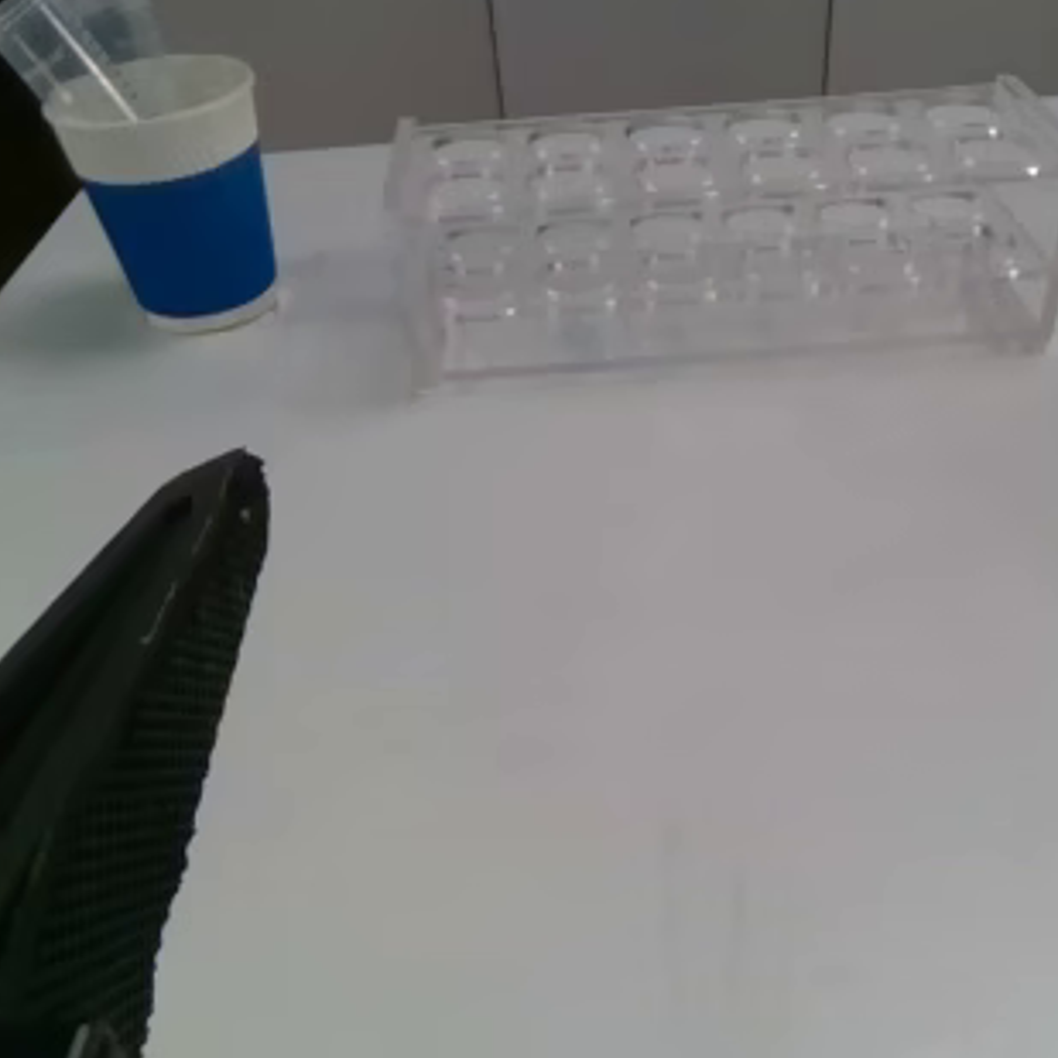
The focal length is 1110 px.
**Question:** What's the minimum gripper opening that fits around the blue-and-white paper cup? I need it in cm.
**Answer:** 6.3cm

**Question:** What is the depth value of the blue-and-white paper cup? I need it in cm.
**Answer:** 40.5cm

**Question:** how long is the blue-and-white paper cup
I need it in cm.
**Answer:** 10.8cm

